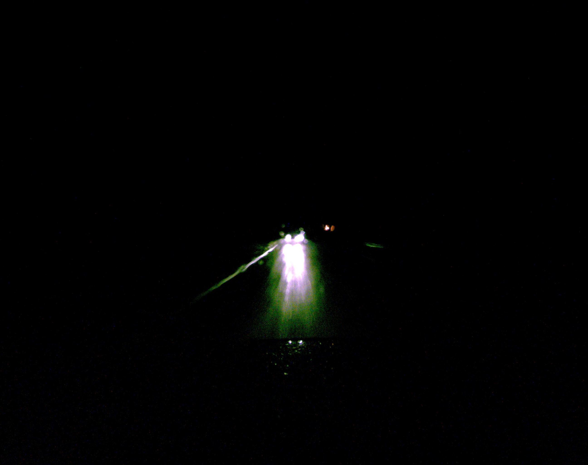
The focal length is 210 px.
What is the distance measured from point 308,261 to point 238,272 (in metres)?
4.34

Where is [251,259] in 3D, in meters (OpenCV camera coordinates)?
(-2.56, 1.42, 12.04)

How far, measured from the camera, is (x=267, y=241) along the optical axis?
2989cm

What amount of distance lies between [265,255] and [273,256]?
41.5 inches

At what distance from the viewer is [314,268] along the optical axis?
375 inches

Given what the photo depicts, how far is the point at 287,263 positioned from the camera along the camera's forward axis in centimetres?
1123

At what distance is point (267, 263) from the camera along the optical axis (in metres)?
11.6

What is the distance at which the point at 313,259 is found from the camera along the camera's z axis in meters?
12.8

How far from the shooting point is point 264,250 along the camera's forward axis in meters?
16.7

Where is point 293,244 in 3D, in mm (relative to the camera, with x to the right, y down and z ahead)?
(-253, 1317, 28110)

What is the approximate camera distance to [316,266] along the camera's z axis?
998 centimetres

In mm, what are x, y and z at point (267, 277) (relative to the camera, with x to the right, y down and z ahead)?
(-1061, 1632, 7932)

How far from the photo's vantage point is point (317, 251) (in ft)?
56.9

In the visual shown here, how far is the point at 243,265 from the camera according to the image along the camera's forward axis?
33.0ft
